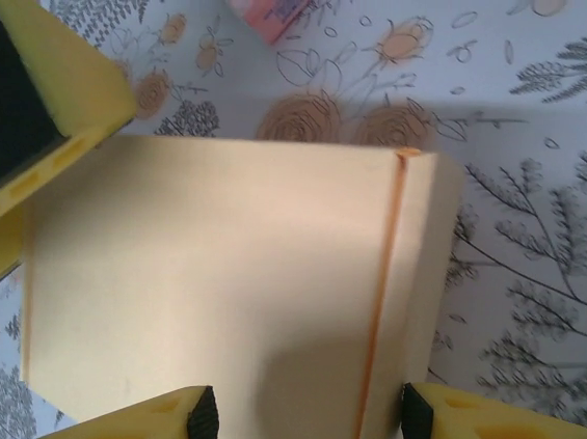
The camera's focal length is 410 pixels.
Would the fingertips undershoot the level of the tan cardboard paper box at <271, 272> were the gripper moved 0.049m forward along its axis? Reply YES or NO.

NO

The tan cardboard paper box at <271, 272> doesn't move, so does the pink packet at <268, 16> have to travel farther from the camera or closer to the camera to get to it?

closer

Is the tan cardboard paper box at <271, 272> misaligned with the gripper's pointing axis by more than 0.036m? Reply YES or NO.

NO

